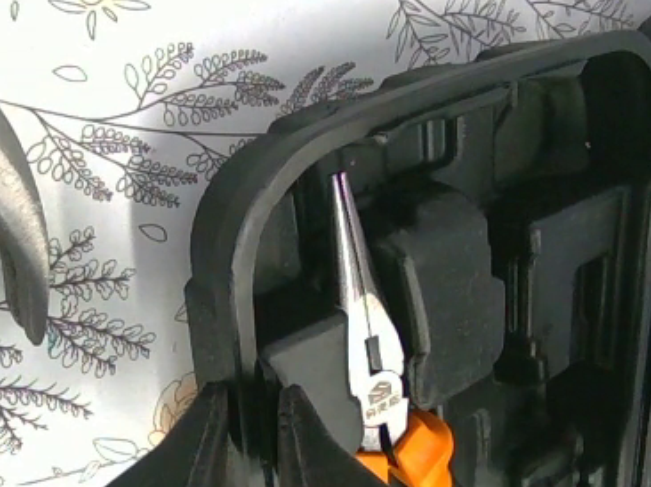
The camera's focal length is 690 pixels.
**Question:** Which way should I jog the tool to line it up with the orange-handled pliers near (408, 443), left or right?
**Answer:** right

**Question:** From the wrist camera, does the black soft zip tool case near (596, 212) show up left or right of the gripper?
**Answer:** right

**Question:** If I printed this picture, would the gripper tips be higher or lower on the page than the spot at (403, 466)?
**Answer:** higher

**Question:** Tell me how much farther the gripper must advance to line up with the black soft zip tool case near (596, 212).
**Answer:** approximately 2.5 inches

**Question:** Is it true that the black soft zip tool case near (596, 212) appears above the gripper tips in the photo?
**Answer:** yes

